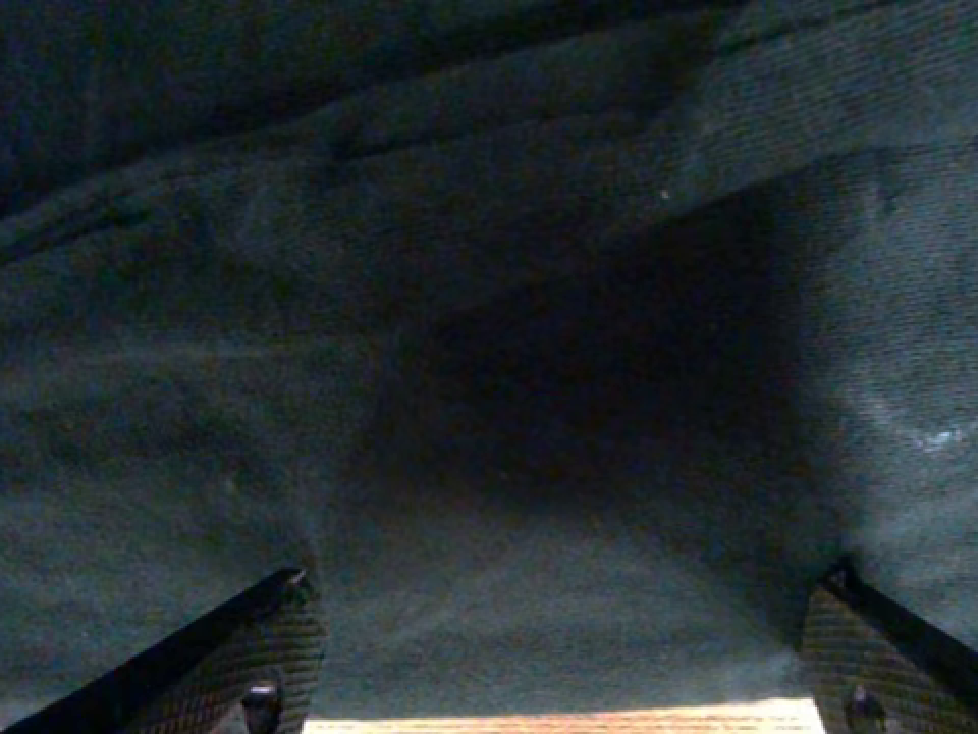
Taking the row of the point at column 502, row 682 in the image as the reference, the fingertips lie above it.
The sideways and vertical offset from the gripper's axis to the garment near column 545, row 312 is 0.002 metres to the left and 0.042 metres up.
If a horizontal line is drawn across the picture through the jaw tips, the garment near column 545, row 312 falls above it.
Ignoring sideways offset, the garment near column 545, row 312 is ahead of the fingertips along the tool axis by 0.008 metres.
